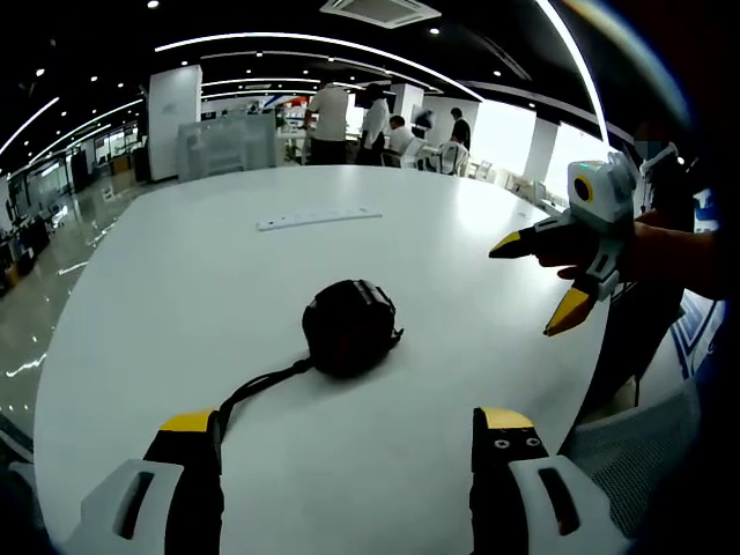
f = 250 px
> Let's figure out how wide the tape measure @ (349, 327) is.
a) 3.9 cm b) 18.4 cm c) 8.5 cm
c
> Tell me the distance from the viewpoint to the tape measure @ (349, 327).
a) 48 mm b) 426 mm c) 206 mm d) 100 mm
c
